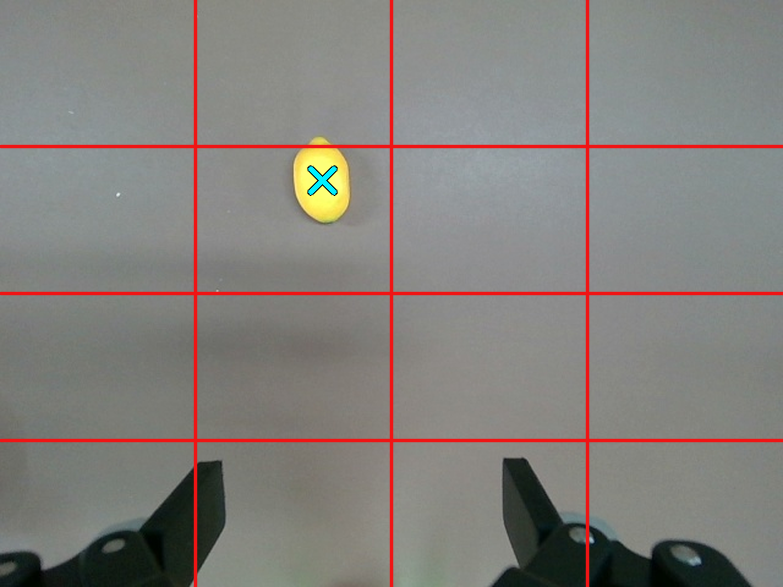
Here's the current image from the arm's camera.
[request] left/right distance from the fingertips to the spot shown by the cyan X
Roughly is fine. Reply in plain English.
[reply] 6 cm left, more or less.
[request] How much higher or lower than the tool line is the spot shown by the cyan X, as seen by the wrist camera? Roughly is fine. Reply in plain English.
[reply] Estimate: 14 cm up.
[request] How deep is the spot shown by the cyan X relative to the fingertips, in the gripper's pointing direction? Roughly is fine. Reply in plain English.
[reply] About 35 cm along the axis.
